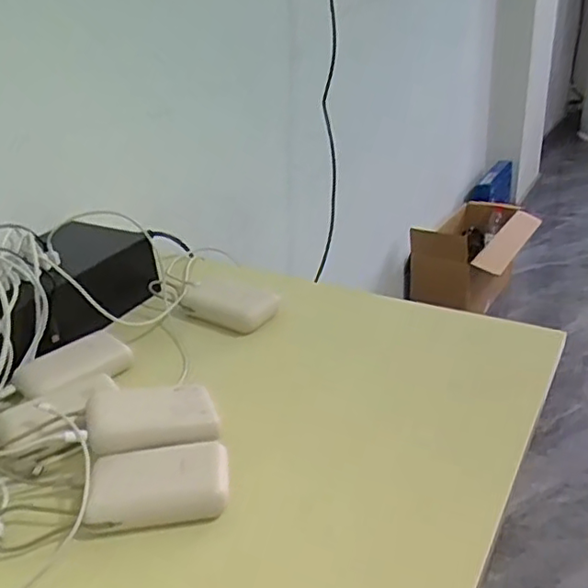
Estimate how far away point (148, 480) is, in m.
0.445
